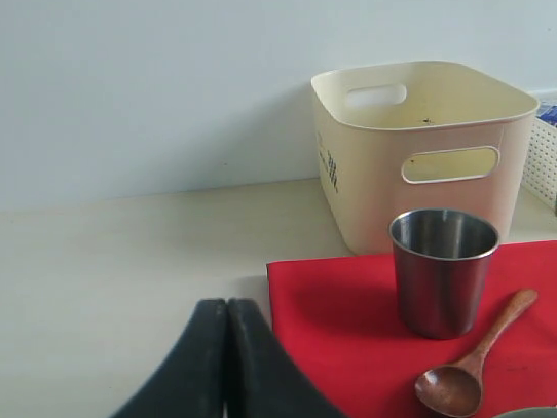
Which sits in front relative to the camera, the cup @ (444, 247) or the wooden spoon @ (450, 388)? Closer: the wooden spoon
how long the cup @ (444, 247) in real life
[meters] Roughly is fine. Maybe 0.10m.
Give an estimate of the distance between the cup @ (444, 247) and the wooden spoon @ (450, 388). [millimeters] Straight line: 112mm.
